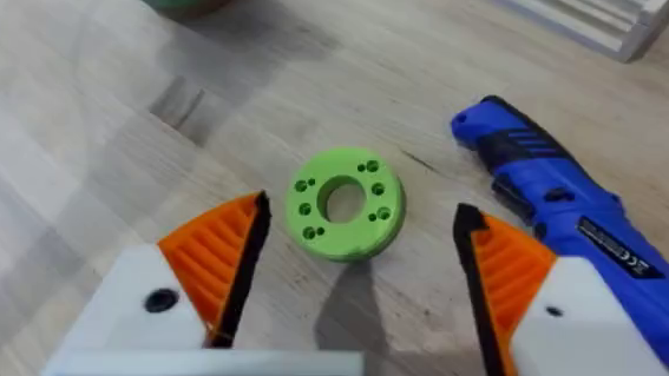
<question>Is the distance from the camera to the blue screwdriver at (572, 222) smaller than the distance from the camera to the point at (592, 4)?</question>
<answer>yes</answer>
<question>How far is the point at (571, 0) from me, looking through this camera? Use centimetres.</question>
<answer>33.1 centimetres</answer>
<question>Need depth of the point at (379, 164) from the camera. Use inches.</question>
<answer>12.7 inches</answer>
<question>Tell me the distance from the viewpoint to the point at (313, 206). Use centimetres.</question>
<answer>32.5 centimetres</answer>
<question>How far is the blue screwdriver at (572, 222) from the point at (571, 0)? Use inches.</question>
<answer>7.5 inches</answer>
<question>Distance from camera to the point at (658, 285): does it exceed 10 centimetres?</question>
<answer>yes</answer>
